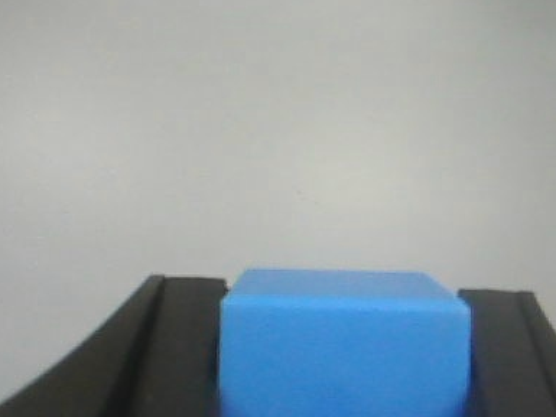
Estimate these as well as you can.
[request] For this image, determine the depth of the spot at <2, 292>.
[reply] about 111.6 centimeters
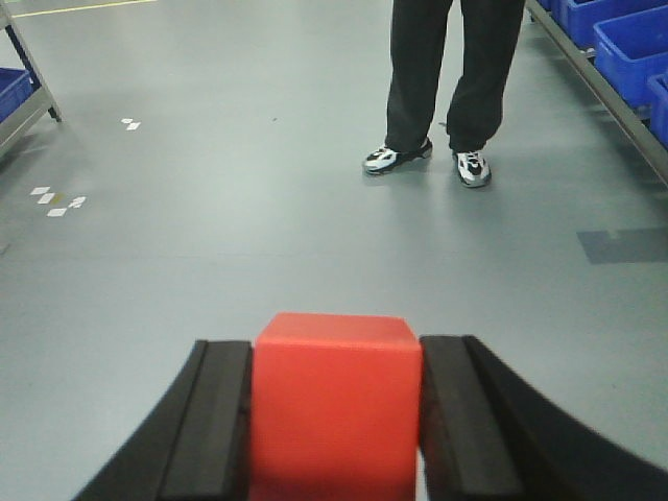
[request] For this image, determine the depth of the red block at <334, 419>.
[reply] about 10.2 centimeters
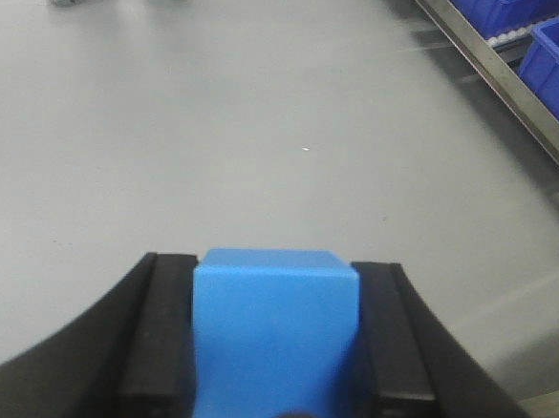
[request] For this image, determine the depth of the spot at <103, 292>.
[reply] about 107.0 centimeters
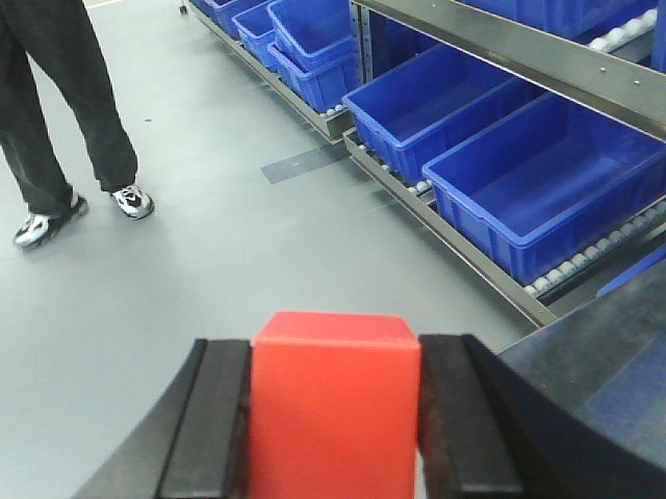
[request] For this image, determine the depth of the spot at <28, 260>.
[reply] about 169.4 centimeters
